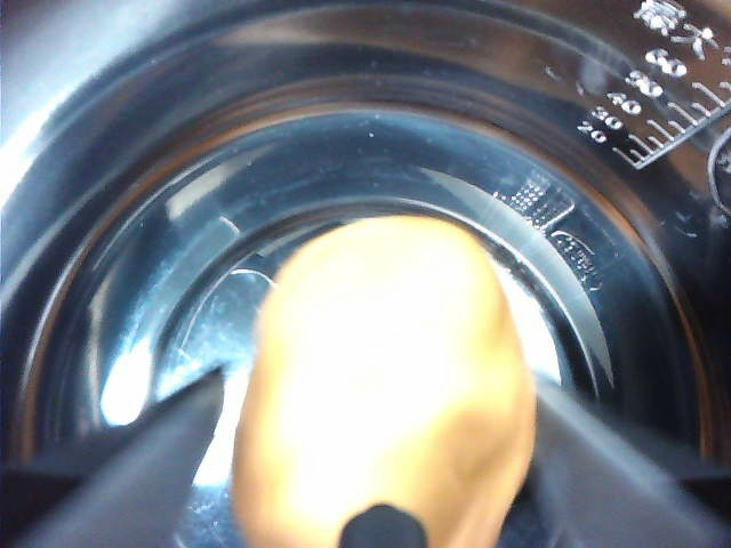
How far does the printed measuring scale at 668,80 sit to either side of the jaws? 58 millimetres to the right.
In the camera on the hand, the printed measuring scale at 668,80 is how much up or down from the gripper center line? 71 millimetres up.
What distance is the potato at 383,394 from the robot's fingertips? 41 millimetres.
